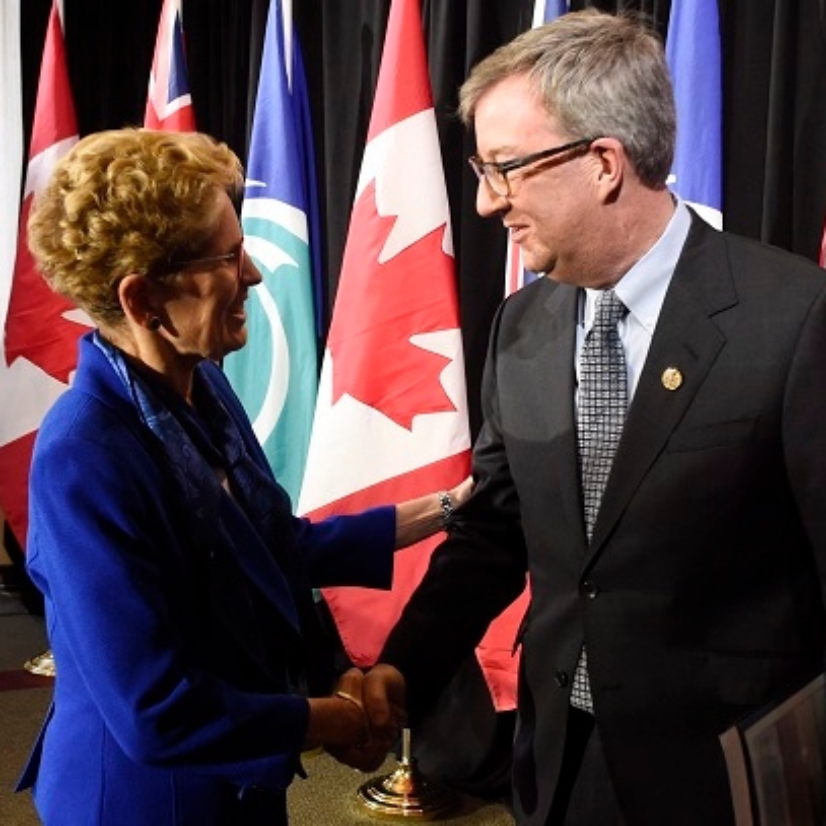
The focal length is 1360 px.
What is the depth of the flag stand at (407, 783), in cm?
360.0
